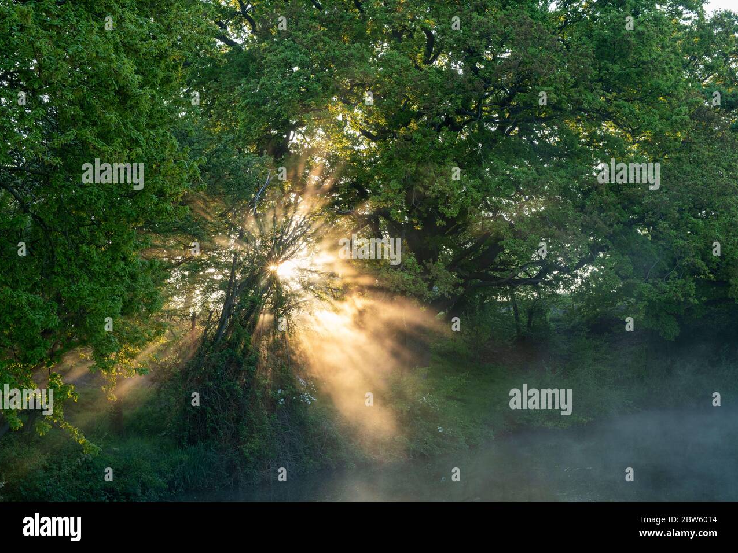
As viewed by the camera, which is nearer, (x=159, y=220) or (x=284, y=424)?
(x=159, y=220)

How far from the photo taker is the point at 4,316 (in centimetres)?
1142

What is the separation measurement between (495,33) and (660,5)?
9050mm

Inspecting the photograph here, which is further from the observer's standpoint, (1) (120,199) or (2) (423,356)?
(2) (423,356)

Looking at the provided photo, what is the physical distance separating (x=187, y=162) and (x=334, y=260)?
10.2 metres

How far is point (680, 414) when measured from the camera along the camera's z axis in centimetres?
2792

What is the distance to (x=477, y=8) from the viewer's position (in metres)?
23.6

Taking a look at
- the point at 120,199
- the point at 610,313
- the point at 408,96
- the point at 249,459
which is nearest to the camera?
the point at 120,199

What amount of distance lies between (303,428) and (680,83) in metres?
16.8

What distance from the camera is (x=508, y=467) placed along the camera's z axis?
845 inches

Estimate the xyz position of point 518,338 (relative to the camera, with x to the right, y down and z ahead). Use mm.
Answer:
(7551, 3146, 36272)

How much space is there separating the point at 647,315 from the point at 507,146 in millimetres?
8258

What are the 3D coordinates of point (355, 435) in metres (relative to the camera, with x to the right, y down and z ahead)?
(-0.39, 4.67, 21.11)

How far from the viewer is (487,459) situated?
73.7ft

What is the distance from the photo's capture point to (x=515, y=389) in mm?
28555

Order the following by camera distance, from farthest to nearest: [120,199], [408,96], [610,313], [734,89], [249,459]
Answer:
[610,313]
[734,89]
[408,96]
[249,459]
[120,199]

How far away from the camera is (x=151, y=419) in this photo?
1869 centimetres

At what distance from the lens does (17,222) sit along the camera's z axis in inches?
472

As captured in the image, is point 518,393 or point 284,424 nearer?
point 284,424

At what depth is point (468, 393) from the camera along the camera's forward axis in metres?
29.0

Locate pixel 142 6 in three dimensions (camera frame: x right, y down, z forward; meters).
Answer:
(-4.55, -5.42, 14.40)

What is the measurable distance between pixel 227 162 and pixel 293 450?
8.00m
